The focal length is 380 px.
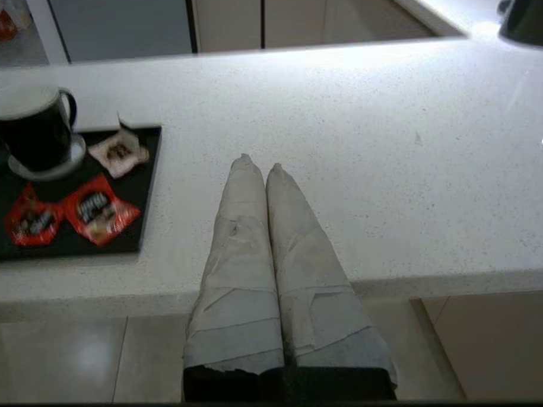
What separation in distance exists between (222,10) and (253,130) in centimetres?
136.7

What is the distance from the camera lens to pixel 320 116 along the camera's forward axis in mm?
573

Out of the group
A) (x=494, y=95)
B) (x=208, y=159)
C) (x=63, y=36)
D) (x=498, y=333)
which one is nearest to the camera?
(x=208, y=159)

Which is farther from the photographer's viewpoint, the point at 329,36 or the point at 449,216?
the point at 329,36

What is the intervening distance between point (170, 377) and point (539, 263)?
3.320 feet

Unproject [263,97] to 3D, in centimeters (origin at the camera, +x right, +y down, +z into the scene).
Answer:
(-1.4, -16.9, 61.3)

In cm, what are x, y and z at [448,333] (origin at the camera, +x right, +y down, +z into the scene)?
(50.2, 37.2, 113.8)

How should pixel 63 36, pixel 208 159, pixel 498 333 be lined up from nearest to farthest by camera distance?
pixel 208 159 → pixel 498 333 → pixel 63 36

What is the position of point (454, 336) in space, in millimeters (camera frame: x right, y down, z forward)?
(505, 370, 1112)

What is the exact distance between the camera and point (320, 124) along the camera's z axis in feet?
1.826

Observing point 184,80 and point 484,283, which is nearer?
point 484,283

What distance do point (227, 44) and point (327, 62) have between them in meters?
1.212

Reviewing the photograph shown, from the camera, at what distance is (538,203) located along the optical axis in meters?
0.450

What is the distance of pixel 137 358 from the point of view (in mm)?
1132

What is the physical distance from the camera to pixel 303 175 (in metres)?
0.474

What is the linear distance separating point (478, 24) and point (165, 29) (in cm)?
125.6

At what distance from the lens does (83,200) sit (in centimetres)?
41.2

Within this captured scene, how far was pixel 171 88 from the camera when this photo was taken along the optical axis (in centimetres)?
63.2

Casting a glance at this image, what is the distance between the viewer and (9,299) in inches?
13.10

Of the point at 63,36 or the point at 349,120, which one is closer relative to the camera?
the point at 349,120

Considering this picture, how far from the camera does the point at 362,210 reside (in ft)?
1.415

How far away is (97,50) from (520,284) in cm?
178.5

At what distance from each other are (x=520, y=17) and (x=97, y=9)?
4.903 feet
